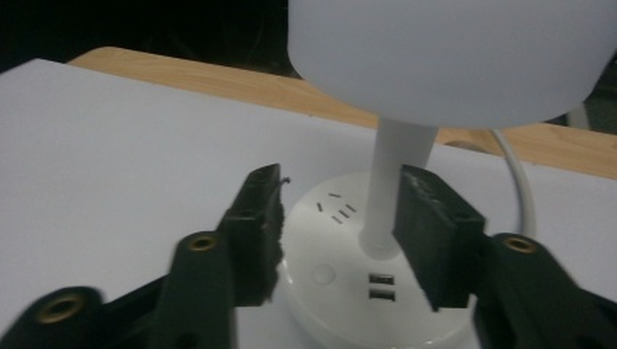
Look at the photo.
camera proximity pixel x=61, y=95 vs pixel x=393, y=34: pixel x=393, y=34
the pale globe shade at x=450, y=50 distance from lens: 65 mm
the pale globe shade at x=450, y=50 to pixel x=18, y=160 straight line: 362 mm
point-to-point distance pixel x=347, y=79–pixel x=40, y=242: 254 mm
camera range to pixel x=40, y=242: 221 mm
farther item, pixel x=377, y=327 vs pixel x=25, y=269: pixel x=25, y=269
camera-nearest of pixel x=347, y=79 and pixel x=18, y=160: pixel x=347, y=79
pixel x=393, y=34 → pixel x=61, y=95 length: 422 mm
